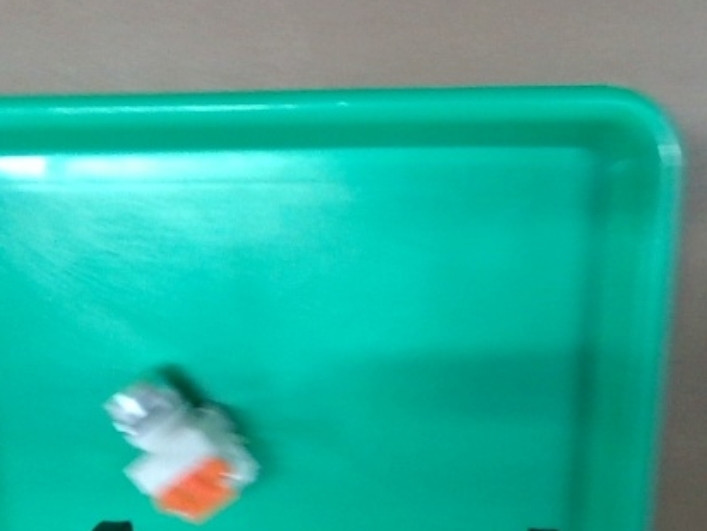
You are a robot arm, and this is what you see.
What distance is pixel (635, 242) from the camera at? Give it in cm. 25.5 cm.
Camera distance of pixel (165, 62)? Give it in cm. The depth is 27.5 cm.
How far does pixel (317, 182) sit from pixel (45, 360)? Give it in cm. The distance is about 14.8 cm.
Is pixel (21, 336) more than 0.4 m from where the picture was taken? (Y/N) N
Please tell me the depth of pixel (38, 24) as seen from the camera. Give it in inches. About 10.9 in.
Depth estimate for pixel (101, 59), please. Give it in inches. 10.9 in, roughly.
